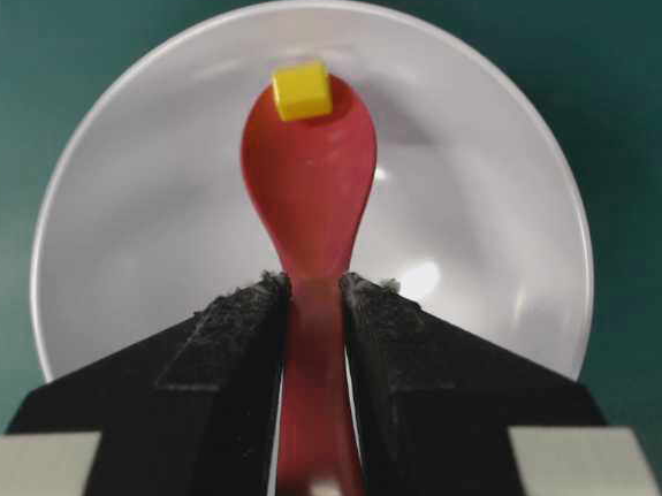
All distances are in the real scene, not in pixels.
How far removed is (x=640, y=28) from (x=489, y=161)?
3.37 inches

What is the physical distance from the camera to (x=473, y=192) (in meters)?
0.244

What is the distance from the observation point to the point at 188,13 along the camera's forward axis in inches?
11.63

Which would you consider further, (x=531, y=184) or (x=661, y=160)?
(x=661, y=160)

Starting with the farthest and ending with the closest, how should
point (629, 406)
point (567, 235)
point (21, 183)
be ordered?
point (21, 183) > point (629, 406) > point (567, 235)

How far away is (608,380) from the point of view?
0.837ft

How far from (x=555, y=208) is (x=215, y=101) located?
0.116 m

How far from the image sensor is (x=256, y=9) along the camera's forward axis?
9.07 inches

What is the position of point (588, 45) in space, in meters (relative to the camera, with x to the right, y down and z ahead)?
(0.092, -0.072, 0.270)

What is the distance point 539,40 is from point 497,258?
0.088 metres

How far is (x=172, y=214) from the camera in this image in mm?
254

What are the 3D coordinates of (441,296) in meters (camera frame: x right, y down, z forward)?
(0.037, 0.016, 0.250)

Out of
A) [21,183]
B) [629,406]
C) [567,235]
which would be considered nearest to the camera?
[567,235]

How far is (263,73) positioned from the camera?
0.246 m

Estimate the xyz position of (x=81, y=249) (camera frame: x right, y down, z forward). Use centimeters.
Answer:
(-7.6, 0.0, 22.6)

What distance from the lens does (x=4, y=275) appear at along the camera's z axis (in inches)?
11.47

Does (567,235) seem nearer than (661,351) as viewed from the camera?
Yes

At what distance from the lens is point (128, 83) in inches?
9.22

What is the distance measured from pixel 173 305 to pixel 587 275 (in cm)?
13.4

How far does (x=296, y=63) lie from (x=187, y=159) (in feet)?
0.166

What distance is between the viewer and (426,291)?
0.253 m

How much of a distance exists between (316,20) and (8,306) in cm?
16.3
